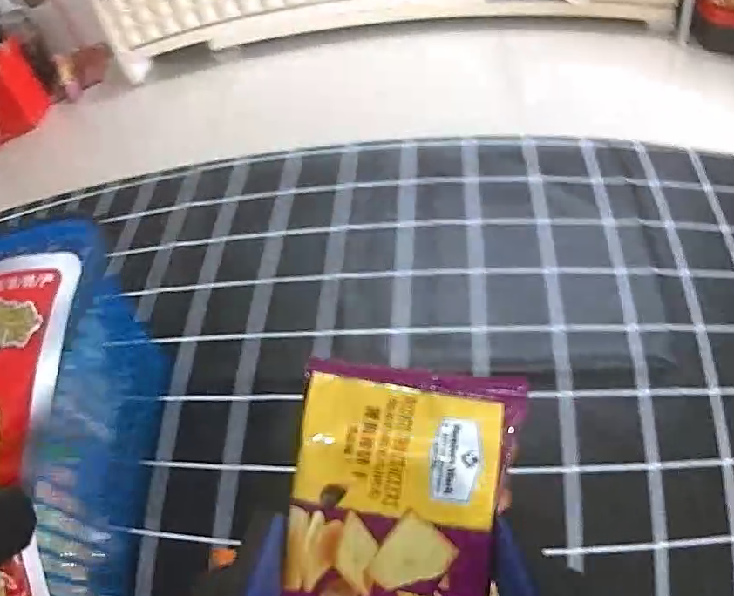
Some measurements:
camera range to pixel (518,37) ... 134.3 centimeters
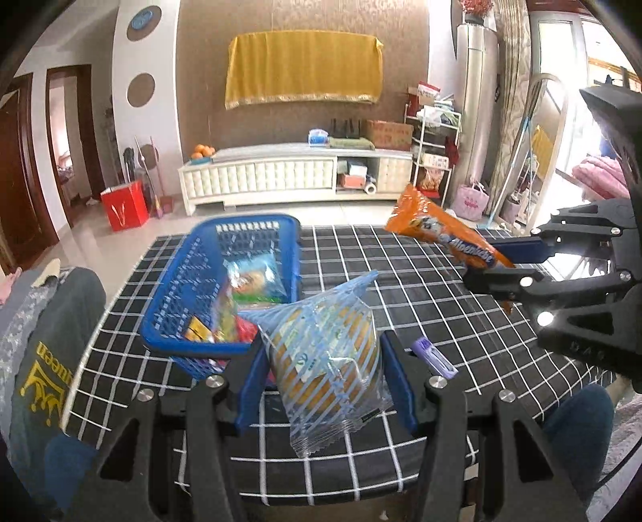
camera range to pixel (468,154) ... 153.9 centimeters
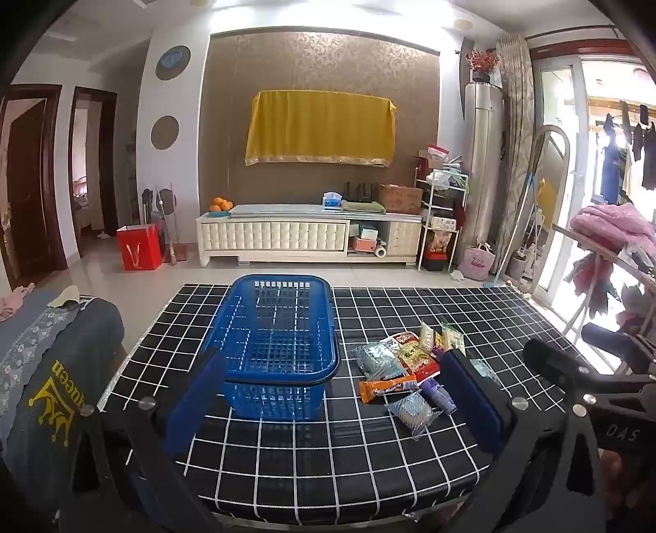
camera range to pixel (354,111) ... 166.1 centimeters
